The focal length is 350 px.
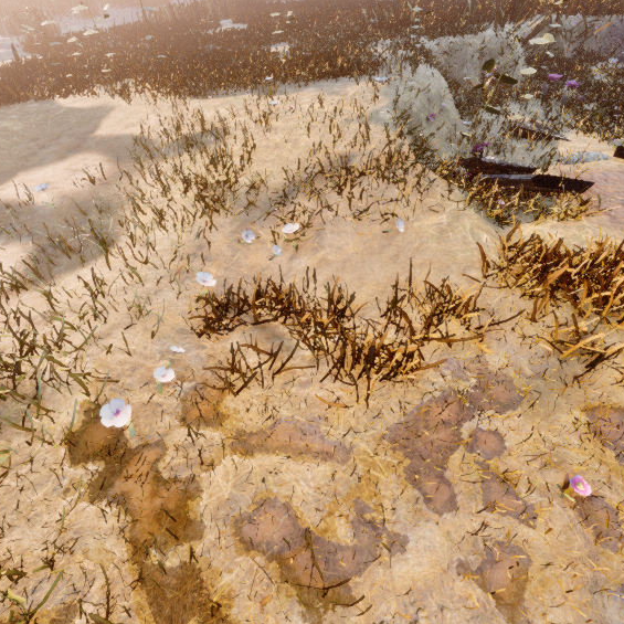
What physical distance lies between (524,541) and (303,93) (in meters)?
9.24

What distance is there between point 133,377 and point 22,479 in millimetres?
1161

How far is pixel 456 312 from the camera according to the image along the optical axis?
4.09 metres

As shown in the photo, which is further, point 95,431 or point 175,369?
point 175,369

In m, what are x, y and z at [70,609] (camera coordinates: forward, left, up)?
(2.22, 1.60, -1.97)

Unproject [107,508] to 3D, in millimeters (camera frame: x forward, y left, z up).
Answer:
(2677, 1609, -1550)

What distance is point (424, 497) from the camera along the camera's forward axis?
2.65m

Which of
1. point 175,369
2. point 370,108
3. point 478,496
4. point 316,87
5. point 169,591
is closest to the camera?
point 169,591

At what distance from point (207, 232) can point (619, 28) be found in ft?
60.1

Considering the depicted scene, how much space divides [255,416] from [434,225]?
3.88 metres

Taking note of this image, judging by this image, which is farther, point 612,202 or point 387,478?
point 612,202

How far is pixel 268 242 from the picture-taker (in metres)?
4.95

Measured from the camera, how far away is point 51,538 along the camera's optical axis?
2470mm

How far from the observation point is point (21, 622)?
2027 millimetres

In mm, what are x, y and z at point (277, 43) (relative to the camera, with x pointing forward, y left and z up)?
(14027, 1345, 10348)

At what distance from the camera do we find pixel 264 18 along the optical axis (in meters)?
18.6

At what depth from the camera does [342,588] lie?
2263mm

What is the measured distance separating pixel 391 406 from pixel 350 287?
190 cm

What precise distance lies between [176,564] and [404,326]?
2816 mm

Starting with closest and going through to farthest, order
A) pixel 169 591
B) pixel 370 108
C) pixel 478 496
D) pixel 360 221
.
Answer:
pixel 169 591 < pixel 478 496 < pixel 360 221 < pixel 370 108

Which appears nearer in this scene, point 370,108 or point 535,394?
point 535,394

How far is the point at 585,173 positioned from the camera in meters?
7.14

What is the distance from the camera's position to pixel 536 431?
3.00 m
